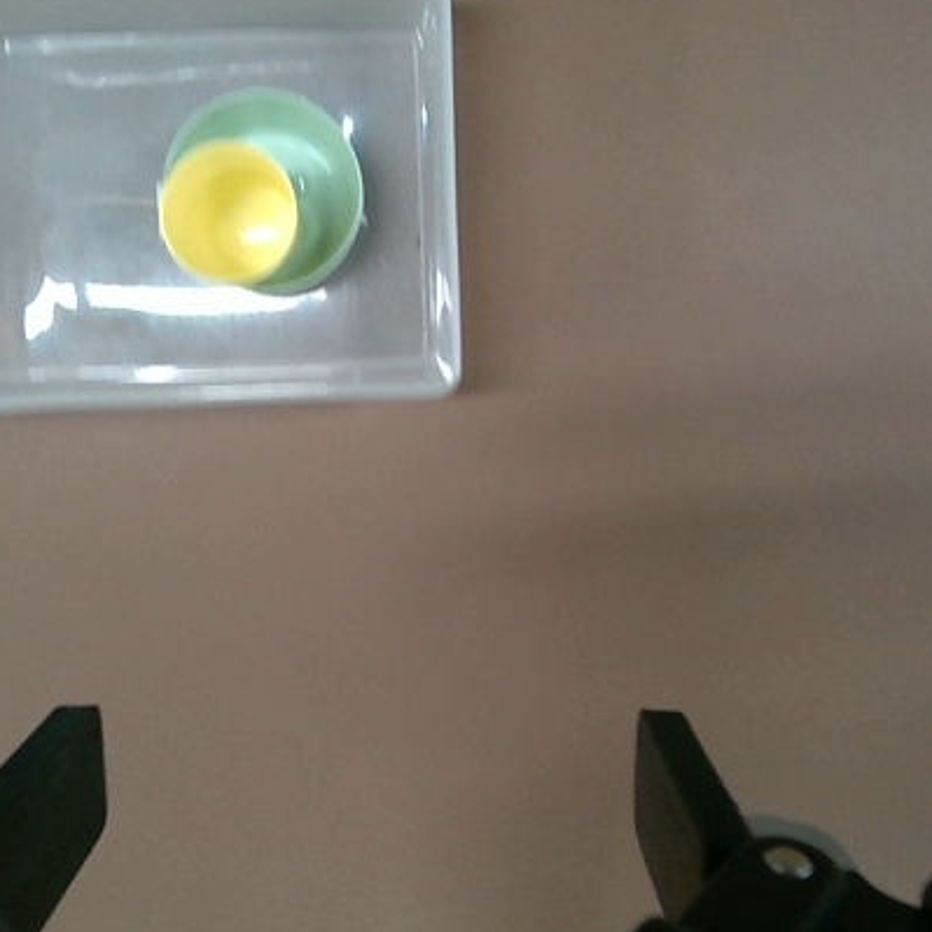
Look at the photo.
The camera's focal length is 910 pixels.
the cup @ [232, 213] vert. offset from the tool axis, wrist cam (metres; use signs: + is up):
0.149
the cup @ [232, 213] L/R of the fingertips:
left
